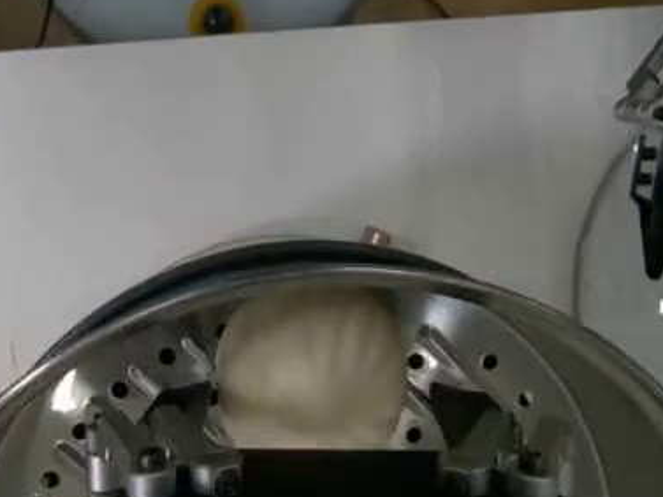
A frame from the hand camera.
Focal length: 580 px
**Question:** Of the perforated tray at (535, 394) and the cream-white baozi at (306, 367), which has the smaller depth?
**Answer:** The cream-white baozi is closer.

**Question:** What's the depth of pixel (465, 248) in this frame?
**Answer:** 0.406 metres from the camera.

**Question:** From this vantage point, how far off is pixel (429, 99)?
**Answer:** Looks like 0.394 metres.

